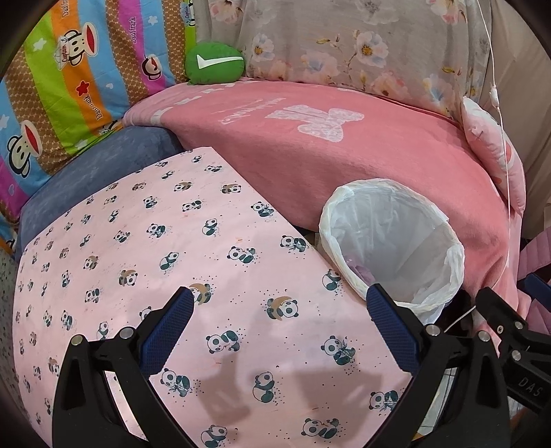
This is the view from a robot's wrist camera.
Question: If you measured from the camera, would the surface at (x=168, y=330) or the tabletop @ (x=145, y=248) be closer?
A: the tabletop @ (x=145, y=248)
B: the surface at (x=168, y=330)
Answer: B

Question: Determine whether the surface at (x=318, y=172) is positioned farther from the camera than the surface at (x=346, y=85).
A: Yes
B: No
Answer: B

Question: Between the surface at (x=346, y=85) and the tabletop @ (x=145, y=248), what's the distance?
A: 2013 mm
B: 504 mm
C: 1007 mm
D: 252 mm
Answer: C

